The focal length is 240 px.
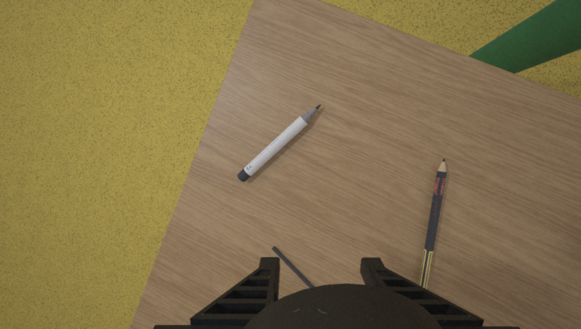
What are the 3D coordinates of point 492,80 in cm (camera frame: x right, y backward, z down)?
(16.8, -20.2, -7.0)

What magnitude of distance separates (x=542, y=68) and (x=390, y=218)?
99.2 cm

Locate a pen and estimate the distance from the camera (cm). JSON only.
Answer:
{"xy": [276, 144], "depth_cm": 22.9}

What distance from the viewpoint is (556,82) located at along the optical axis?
79.1 centimetres

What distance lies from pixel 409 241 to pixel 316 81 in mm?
172

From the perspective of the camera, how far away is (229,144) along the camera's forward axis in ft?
0.814

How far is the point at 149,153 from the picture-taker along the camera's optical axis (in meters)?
1.078

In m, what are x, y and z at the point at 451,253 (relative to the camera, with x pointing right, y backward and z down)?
(0.146, -0.221, 0.080)

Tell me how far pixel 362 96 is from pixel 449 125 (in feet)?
0.256

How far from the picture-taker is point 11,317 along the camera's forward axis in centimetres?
132.0

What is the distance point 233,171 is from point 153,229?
3.506 feet

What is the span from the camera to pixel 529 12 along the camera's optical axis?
78.6 cm

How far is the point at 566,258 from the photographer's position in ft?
0.673

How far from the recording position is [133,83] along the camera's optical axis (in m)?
1.058

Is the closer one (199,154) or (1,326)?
(199,154)

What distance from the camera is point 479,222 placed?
0.703 feet

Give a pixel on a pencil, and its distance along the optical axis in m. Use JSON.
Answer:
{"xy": [432, 225], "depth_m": 0.214}

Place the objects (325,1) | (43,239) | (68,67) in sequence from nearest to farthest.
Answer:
(325,1) → (68,67) → (43,239)

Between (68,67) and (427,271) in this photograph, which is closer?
(427,271)
